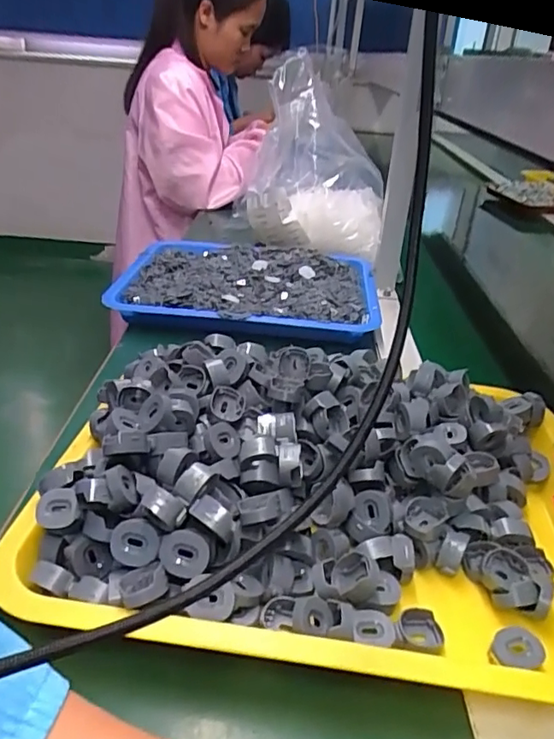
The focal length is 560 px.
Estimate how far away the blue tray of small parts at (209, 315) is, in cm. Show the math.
Edges: (105, 290), (381, 317)
True size: about 36.2 cm
Apparent size = sqrt((381 - 105)^2 + (317 - 290)^2) = 277 px
Depth = focal length * true size / apparent size = 560 * 36.2 / 277 = 73.2 cm
